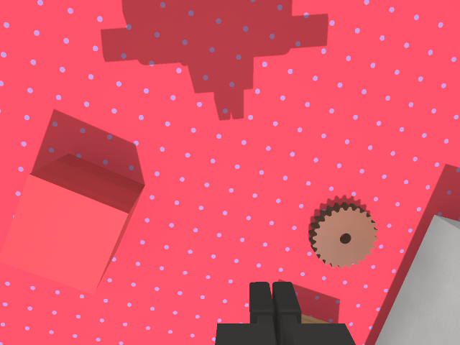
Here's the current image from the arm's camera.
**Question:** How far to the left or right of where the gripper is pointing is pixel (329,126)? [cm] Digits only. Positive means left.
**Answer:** -4.6

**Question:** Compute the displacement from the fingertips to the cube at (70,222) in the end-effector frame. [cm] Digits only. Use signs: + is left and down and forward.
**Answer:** (+9.5, -1.3, +5.2)

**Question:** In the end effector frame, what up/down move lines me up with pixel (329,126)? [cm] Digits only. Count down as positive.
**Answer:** -5.9

